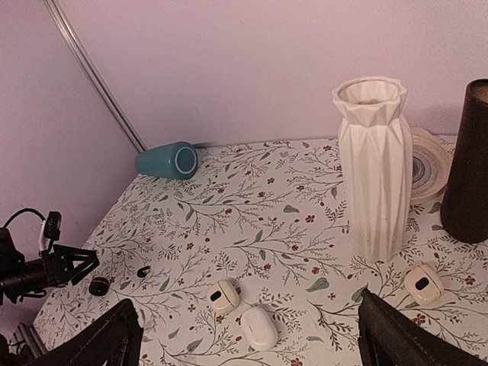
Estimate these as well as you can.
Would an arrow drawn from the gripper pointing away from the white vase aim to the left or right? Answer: left
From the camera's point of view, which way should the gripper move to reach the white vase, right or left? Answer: right
